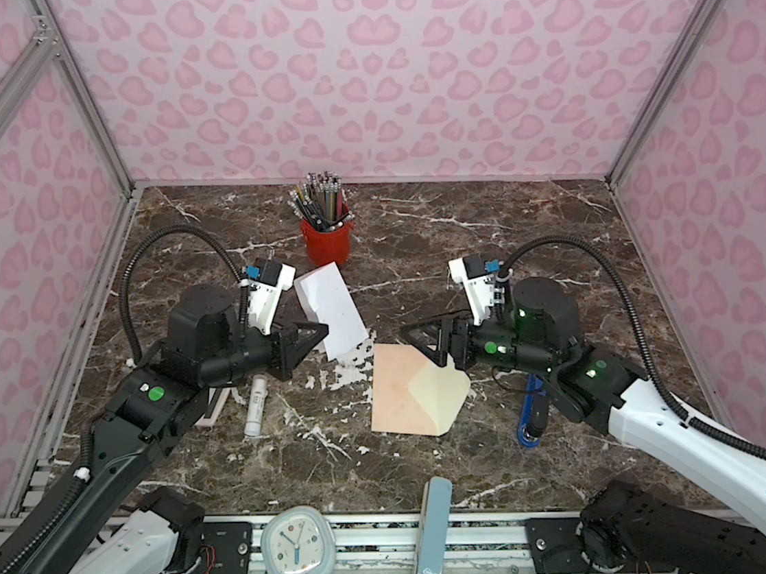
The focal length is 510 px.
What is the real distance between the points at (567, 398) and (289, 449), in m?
0.472
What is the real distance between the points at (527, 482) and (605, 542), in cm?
16.9
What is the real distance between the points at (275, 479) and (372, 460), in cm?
15.8
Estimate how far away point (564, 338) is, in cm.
57.7
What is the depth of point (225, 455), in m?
0.840
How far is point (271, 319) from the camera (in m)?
0.638
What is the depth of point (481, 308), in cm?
68.3
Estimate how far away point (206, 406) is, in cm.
57.0
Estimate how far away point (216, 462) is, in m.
0.833
